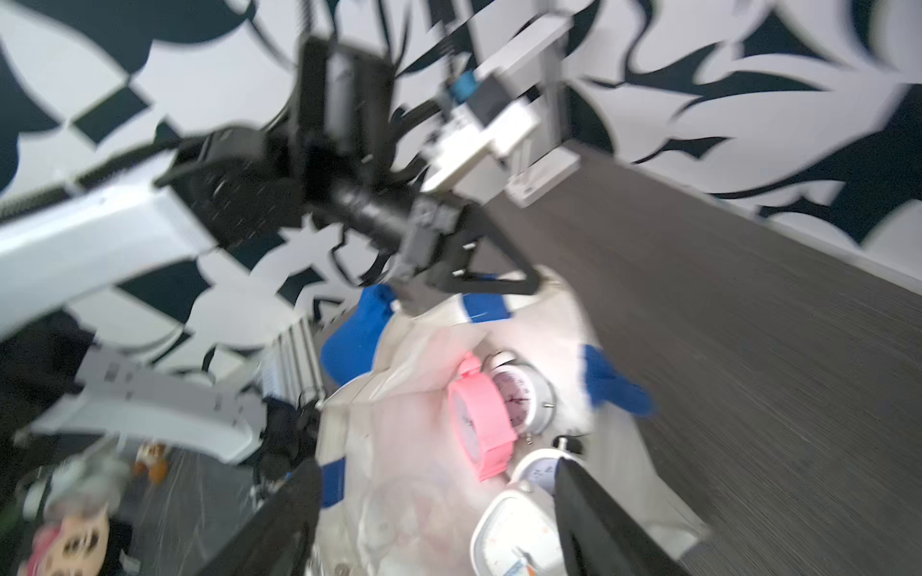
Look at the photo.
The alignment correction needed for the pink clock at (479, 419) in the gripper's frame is 3.3 cm to the right and 19.7 cm down.
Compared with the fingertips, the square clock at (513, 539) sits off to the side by 5.1 cm to the right.
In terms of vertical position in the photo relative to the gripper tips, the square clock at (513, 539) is further down.
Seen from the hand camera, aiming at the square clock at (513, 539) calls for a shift down.
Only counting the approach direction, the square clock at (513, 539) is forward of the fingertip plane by 8.9 cm.
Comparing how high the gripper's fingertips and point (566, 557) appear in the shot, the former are higher.
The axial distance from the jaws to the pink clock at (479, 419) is 20.1 cm.
